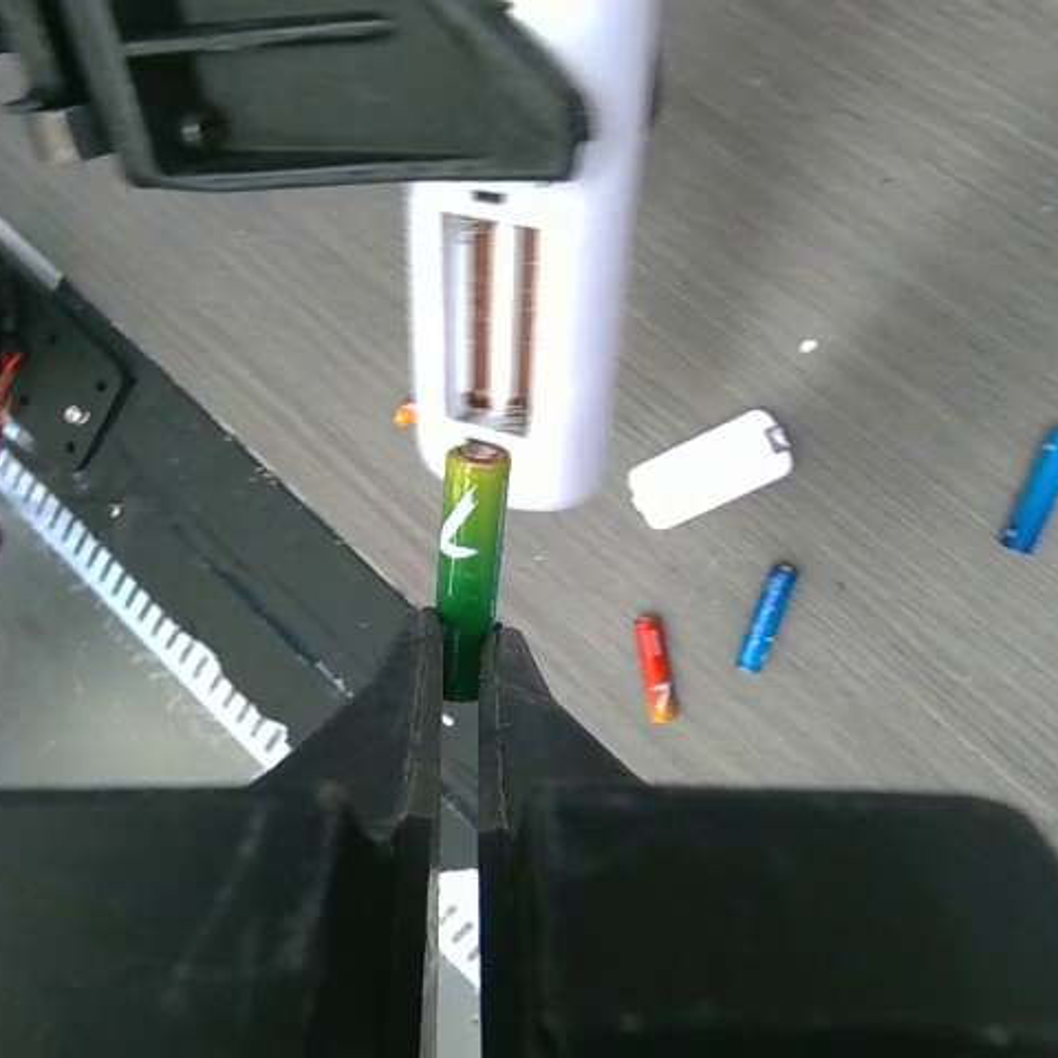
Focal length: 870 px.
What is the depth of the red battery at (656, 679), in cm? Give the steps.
Physical span ≈ 4.4 cm
Endpoints: (646, 615), (664, 721)
Span in pixels = √((664 - 646)² + (721 - 615)²) = 108 px
Distance from the camera = focal length × physical span / span in pixels = 870 × 4.4 / 108 = 35.4 cm
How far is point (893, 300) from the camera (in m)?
0.300
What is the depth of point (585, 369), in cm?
17.2
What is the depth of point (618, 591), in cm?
35.7
